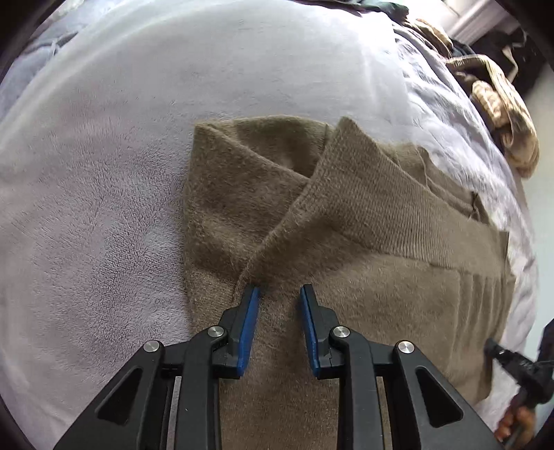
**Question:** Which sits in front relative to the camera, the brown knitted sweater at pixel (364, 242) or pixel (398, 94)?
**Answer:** The brown knitted sweater at pixel (364, 242).

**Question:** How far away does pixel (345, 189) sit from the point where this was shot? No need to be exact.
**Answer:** About 0.13 meters.

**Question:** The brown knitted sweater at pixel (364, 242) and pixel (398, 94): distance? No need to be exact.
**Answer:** About 0.21 meters.

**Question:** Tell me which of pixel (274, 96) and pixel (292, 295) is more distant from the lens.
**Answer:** Pixel (274, 96).

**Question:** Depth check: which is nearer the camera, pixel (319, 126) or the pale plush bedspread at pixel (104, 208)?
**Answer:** The pale plush bedspread at pixel (104, 208).

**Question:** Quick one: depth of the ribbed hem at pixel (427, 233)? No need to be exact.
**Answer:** About 0.15 meters.

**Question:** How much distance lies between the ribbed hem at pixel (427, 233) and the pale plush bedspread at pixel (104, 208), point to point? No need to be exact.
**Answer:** About 0.23 meters.

